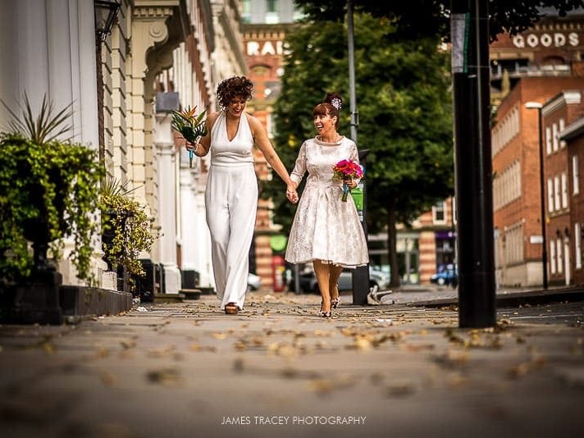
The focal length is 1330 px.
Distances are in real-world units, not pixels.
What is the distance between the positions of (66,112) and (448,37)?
11596 mm

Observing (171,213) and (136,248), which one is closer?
(136,248)

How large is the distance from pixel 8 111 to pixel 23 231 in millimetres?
2454

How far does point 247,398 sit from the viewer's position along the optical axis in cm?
500

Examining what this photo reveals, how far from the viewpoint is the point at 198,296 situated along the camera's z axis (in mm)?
27457

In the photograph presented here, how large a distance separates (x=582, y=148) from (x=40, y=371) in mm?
53686

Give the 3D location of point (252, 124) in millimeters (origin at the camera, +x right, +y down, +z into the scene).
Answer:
(-375, -894, 12571)

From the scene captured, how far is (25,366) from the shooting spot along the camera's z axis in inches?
234

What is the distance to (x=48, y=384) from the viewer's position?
526 cm

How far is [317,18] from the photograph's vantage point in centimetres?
2605

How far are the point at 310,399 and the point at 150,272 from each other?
55.0 feet

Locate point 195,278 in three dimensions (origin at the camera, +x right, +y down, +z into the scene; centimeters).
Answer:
(-252, 156, 3485)

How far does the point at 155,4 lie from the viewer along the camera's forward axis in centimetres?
2286

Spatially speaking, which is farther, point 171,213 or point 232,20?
point 232,20

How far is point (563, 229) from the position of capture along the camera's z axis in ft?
209

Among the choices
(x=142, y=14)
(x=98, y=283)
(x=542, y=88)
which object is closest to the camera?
(x=98, y=283)

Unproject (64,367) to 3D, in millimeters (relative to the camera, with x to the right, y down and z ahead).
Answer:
(-1009, 656, 5908)

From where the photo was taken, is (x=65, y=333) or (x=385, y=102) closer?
(x=65, y=333)

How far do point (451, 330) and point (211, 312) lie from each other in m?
4.64

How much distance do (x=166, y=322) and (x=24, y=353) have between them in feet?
12.7

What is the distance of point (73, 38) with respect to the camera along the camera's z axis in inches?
518

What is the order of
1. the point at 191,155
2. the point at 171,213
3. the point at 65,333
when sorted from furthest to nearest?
the point at 171,213, the point at 191,155, the point at 65,333

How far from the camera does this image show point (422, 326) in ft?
33.5
